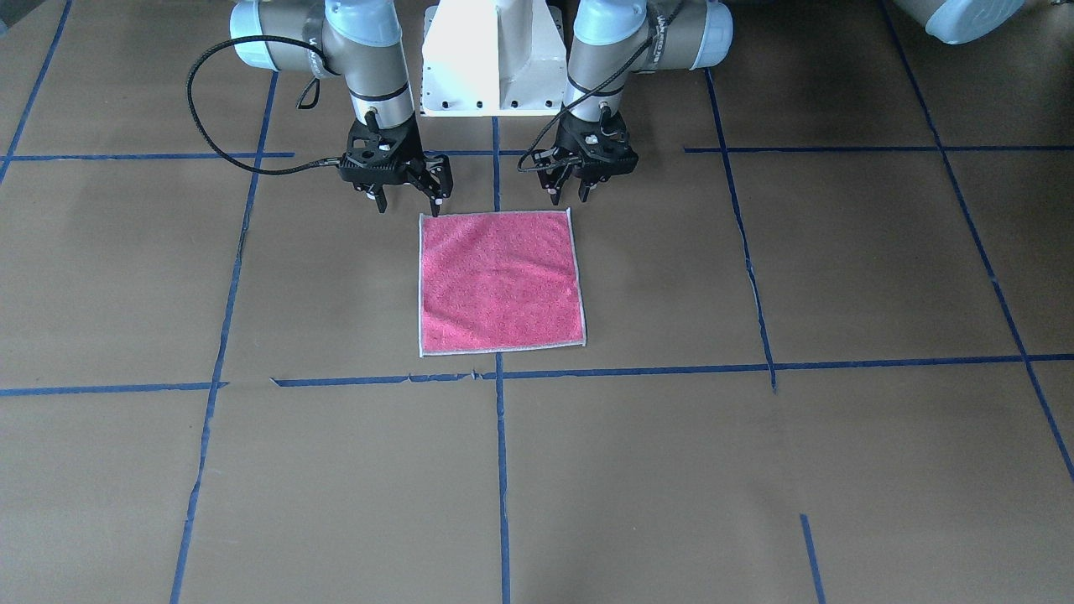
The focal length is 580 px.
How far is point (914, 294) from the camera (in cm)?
92.2
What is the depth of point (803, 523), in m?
0.763
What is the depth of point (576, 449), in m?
0.794
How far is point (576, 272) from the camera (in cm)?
90.8
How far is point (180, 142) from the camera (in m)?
0.974
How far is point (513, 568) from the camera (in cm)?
73.1
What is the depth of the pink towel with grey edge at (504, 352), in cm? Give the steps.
Real size ≈ 23.5 cm
Edges: (424, 358), (584, 346)
Size in the image = sqrt((584 - 424)^2 + (358 - 346)^2) = 160 px
Depth = focal length * real size / size in the image = 580 * 23.5 / 160 = 85.2 cm
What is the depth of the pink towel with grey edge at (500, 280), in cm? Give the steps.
Real size ≈ 24.5 cm
Edges: (420, 286), (579, 274)
Size in the image = sqrt((579 - 420)^2 + (286 - 274)^2) = 159 px
Depth = focal length * real size / size in the image = 580 * 24.5 / 159 = 89.4 cm
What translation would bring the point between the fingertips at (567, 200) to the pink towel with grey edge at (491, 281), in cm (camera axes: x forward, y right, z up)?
-3.7, -11.9, -13.0
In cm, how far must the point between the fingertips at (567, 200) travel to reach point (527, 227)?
7.7
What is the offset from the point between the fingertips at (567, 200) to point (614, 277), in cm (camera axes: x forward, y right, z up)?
-1.5, 7.3, -12.3
